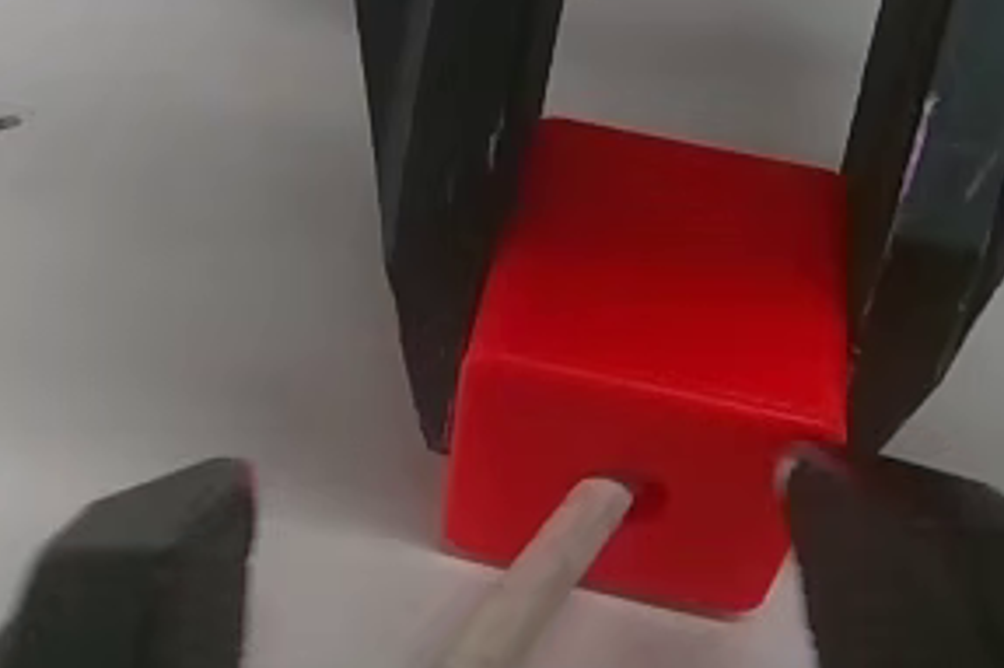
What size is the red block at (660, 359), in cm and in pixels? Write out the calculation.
Actual size ≈ 3.9 cm
Edge pixels: (614, 590), (703, 147)
Apparent size = √((703 - 614)² + (590 - 147)²) = 452 px
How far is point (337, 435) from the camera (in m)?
0.13
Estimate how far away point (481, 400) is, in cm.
10.5
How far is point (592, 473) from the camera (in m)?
0.11
